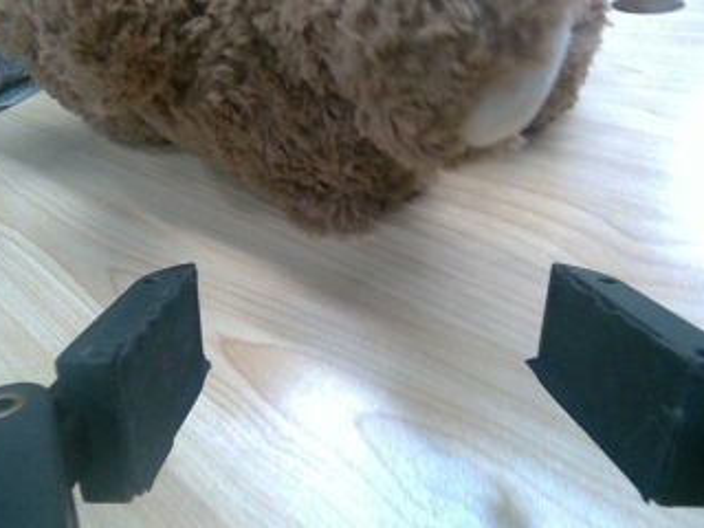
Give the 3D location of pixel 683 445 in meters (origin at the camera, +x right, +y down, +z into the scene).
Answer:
(0.046, 0.025, 0.069)

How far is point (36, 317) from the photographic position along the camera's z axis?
183 mm

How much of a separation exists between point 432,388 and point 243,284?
84mm

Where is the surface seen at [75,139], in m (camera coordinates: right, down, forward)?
(-0.182, -0.082, 0.304)

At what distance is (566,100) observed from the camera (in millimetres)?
232

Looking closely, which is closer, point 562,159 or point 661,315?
point 661,315

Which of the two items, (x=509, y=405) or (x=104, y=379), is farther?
(x=509, y=405)

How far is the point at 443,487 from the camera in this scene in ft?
0.40

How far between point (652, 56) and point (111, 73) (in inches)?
12.36

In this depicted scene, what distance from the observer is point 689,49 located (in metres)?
0.31

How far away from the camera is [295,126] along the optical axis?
0.598 ft

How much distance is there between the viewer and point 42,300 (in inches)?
7.49

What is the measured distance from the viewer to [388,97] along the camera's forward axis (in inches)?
5.46

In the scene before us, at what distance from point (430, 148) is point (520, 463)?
9.1cm

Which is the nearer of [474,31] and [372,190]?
[474,31]

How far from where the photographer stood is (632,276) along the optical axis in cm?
17.2

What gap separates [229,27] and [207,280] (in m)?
0.10

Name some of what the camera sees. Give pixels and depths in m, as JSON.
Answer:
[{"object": "bear", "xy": [304, 86], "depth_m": 0.173}]
